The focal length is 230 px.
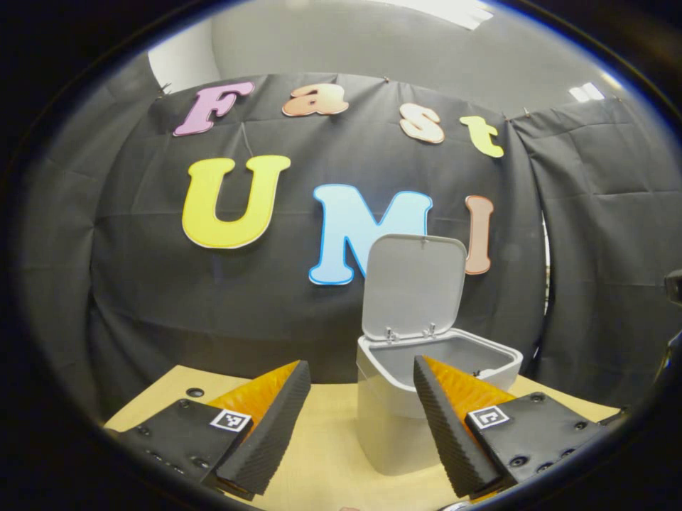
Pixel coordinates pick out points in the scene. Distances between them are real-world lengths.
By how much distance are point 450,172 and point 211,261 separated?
958 millimetres

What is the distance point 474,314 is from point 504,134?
1.129 m

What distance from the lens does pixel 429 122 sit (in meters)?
0.802

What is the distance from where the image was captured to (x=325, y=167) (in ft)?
2.391

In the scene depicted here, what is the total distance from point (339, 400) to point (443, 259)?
557 millimetres

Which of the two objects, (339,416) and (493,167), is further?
(493,167)

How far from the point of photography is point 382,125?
769mm

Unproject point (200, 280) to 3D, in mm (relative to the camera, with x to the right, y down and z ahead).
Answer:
(-469, 90, 650)

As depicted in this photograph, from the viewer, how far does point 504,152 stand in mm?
836

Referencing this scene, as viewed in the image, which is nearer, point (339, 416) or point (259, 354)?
point (339, 416)

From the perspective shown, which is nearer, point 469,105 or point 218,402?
point 218,402

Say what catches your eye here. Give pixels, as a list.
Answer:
- desktop [331,461]

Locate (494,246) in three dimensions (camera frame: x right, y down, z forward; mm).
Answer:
(627, -48, 783)

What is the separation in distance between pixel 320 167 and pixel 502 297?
0.932 m

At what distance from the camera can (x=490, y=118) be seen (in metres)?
0.861

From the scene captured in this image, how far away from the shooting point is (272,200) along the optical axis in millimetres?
688

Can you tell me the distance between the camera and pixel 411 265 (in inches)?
16.26

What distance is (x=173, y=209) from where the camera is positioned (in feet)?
2.167
